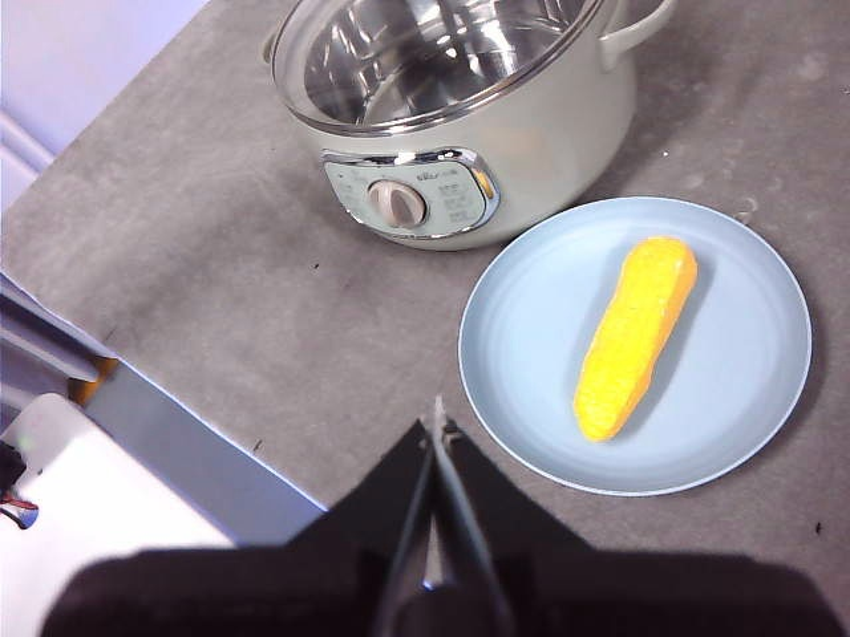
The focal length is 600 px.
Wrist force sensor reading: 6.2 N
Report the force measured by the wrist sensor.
The wrist sensor measures a force of 6.2 N.
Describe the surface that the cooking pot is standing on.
A grey tabletop
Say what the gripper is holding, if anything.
Nothing
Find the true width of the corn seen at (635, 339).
37 mm.
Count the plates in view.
One plate
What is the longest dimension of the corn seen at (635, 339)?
130 mm.
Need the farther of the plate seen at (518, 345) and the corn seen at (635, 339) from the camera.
The plate.
